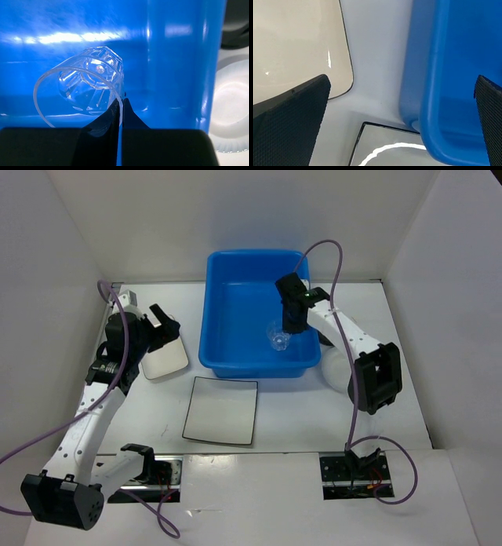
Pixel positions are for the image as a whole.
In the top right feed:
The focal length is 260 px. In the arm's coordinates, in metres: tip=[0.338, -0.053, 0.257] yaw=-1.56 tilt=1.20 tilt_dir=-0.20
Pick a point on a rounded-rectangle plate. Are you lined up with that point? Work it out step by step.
Rounded-rectangle plate: pixel (268, 10)
Where the gripper would land if lowered vertically: (326, 101)
Gap right in the image ≈ -0.088 m
Gap up in the image ≈ 0.120 m
Image right, in the arm's axes = (cos(yaw), sin(yaw)) = (cos(-1.56), sin(-1.56)) = (0.011, -1.000)
Image up, in the arm's axes = (-sin(yaw), cos(yaw)) = (1.000, 0.011)
Move = gap right * image right + gap up * image up = -0.088 * (0.011, -1.000) + 0.120 * (1.000, 0.011) = (0.119, 0.089) m
Target = tip + move = (0.338, -0.053) + (0.119, 0.089) = (0.457, 0.036) m
Distance to move = sqrt(0.119^2 + 0.089^2) = 0.149 m
Lined up (within 0.02 m)? 0.149 >= 0.02, so no
